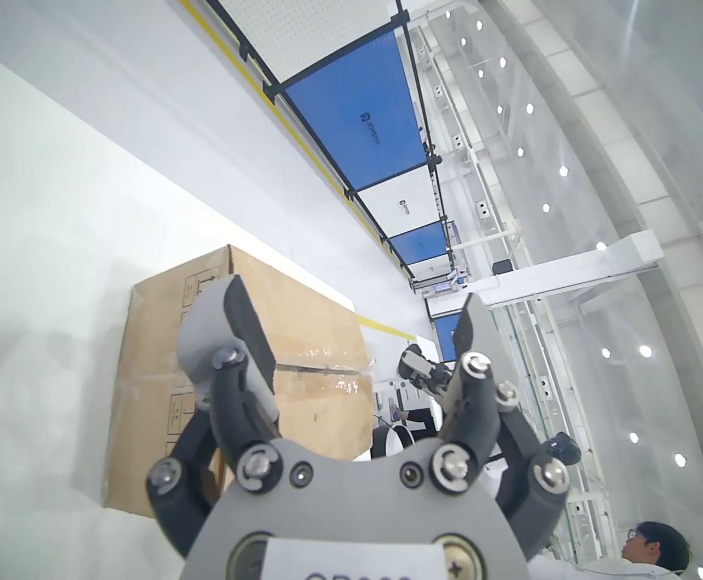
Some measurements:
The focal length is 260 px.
**Determine whether the single plain brown cardboard box @ [312, 330] is positioned at a distance of less than 0.57 m from the camera. Reply YES or NO.**
YES

**Which lies at a shorter distance from the camera: the surface at [578, 556] or the surface at [360, 207]?**
the surface at [360, 207]

**Which would the camera see as farther away: the surface at [307, 46] or the surface at [327, 384]?**
the surface at [307, 46]

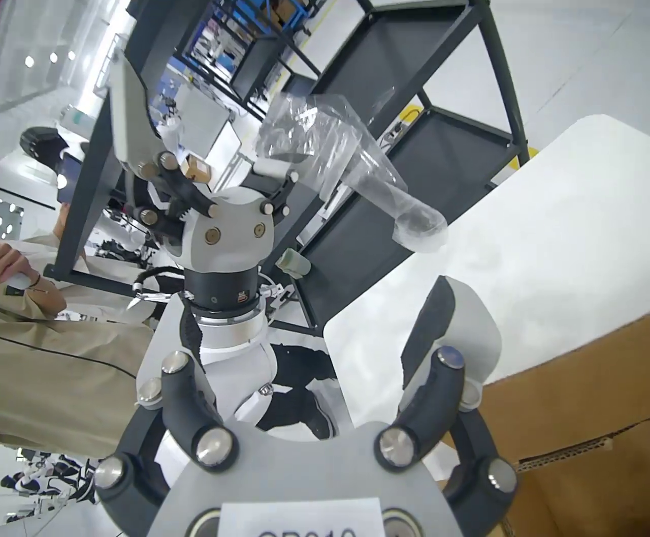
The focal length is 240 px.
**Determine whether the black metal rack @ [447, 141] is positioned at a distance of less than 0.4 m from the camera. Reply YES or NO.**
NO

**Which lies at a shorter distance from the camera: the surface at [533, 285] or the surface at [110, 287]?**
the surface at [533, 285]

**Which would the camera see as farther away: the table @ [534, 229] or the surface at [328, 291]?**
the surface at [328, 291]

